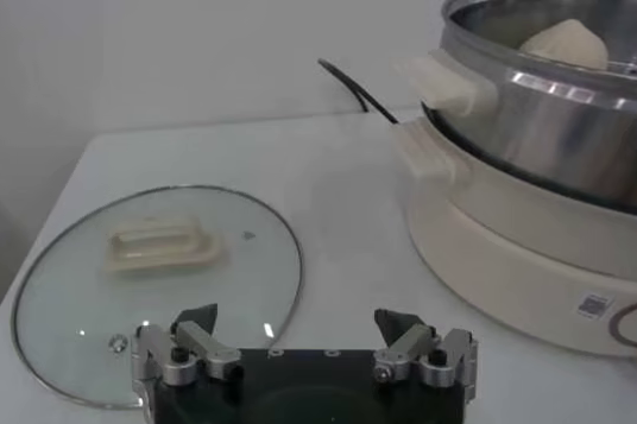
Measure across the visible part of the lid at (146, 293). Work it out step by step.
True size ~ 28.3 cm
Endpoints: (19, 353), (289, 228)
Size in pixels = sqrt((289 - 19)**2 + (353 - 228)**2) = 298 px
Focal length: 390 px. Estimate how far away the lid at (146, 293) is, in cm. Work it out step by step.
Distance = focal length * true size / size in pixels = 390 * 28.3 / 298 = 37.0 cm
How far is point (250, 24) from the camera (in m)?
0.564
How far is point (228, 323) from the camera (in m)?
0.356
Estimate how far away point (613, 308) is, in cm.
29.0
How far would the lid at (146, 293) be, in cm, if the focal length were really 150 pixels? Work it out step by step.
Distance = focal length * true size / size in pixels = 150 * 28.3 / 298 = 14.2 cm
